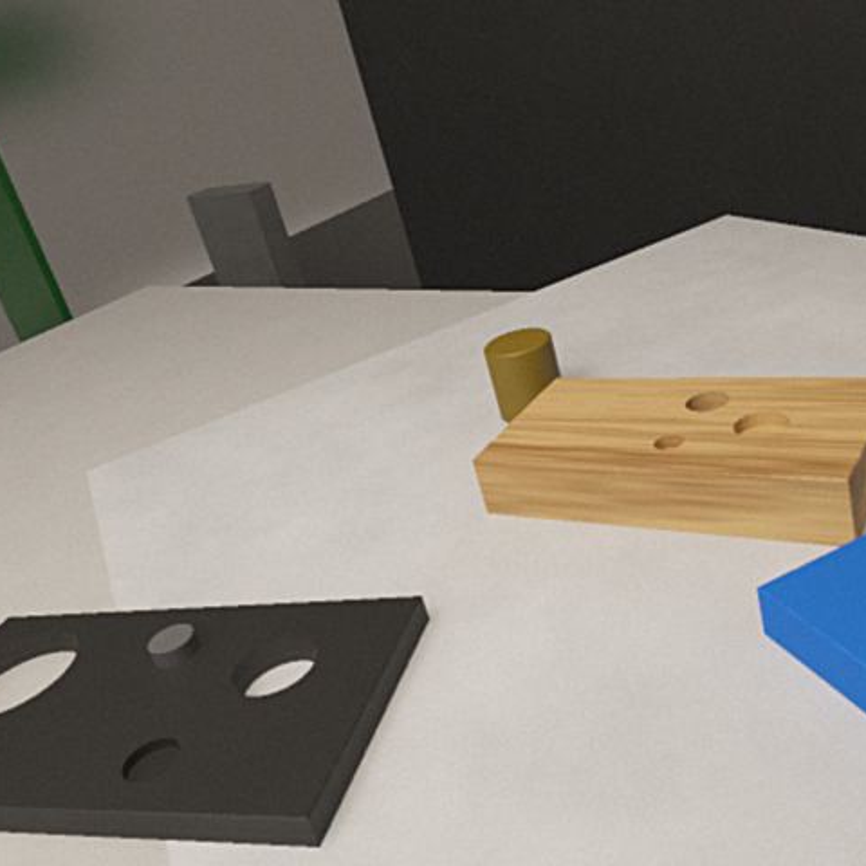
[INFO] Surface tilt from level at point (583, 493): 90 deg
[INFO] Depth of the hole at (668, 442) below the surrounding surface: 0.2 inches
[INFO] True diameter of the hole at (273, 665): 1.1 inches
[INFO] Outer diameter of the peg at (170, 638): 0.6 inches
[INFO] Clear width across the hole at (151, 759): 0.7 inches
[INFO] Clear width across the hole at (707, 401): 0.6 inches
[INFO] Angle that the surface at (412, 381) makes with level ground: 0 deg
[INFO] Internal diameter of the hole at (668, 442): 0.4 inches
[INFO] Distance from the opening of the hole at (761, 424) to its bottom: 0.2 inches
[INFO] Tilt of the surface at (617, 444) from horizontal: 0 deg
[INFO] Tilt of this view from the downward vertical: 67 deg
